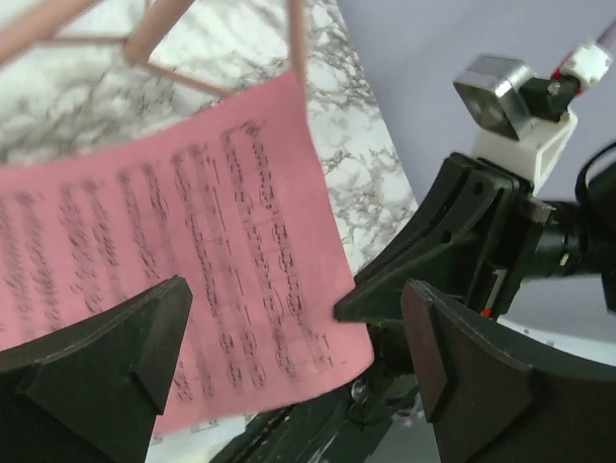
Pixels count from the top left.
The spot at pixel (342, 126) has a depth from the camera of 62.4 cm.
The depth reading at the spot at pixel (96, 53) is 36.0 cm.
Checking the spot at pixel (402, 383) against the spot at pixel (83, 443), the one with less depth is the spot at pixel (83, 443).
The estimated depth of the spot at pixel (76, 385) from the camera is 7.9 cm.
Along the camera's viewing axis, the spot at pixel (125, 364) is 10.0 cm out.
